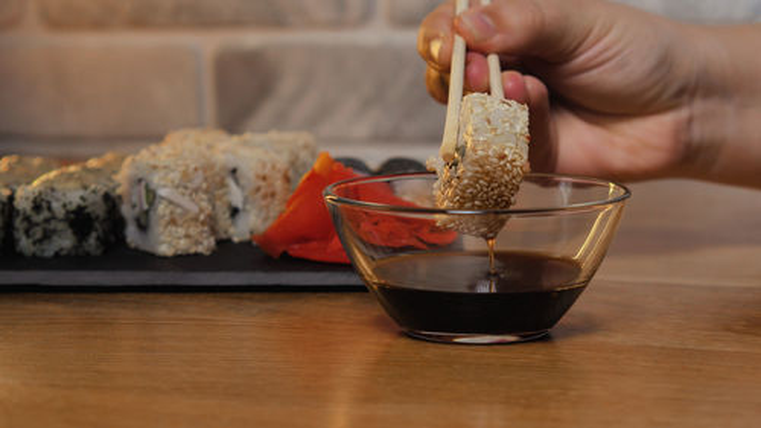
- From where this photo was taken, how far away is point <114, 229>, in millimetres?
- 563 millimetres
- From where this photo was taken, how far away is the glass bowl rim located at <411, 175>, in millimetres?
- 456 millimetres
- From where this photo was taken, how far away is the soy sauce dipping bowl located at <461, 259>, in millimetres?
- 425 millimetres
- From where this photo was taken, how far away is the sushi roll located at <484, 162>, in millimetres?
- 395 millimetres
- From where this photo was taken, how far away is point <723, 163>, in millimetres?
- 650 millimetres
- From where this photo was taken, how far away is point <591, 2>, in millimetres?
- 570 millimetres
